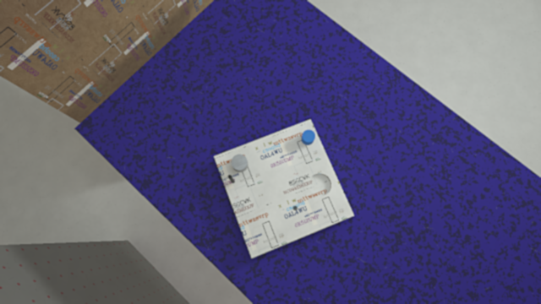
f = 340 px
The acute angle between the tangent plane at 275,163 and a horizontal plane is 0 degrees.
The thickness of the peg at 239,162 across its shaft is 2.9 cm.
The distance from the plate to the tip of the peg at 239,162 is 2.2 cm.
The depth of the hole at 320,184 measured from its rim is 0.8 cm.
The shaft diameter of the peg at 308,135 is 2.4 cm.
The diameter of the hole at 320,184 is 4.2 cm.
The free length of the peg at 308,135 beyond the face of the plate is 2.1 cm.
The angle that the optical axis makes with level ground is 76 degrees.
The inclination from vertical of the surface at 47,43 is 0 degrees.
